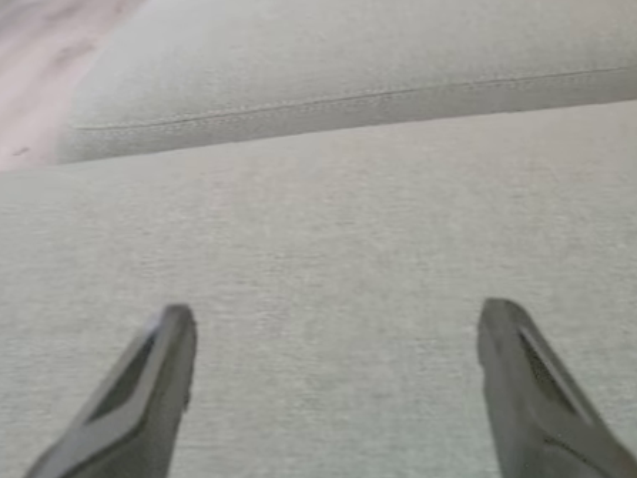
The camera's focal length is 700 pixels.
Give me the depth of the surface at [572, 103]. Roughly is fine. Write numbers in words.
fifty-three centimetres
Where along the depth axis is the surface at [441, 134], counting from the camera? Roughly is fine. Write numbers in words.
thirty-seven centimetres
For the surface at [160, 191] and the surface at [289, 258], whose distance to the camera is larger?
the surface at [160, 191]
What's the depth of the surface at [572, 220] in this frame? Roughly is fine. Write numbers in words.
twenty-seven centimetres
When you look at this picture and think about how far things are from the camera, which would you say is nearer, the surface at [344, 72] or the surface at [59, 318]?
the surface at [59, 318]
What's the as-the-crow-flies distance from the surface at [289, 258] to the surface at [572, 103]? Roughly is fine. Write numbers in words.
thirty-five centimetres
